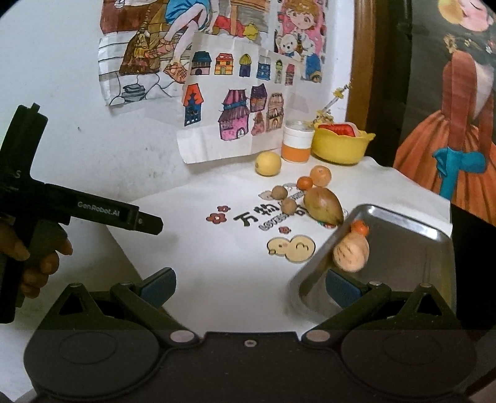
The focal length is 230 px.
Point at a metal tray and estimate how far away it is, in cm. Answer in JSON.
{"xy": [410, 254], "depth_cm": 30.0}
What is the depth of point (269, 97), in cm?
50.8
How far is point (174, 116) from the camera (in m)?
0.38
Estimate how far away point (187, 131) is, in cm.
40.8
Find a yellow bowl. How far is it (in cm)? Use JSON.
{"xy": [347, 150], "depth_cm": 58.3}
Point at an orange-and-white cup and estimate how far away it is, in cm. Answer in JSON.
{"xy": [297, 133], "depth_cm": 56.5}
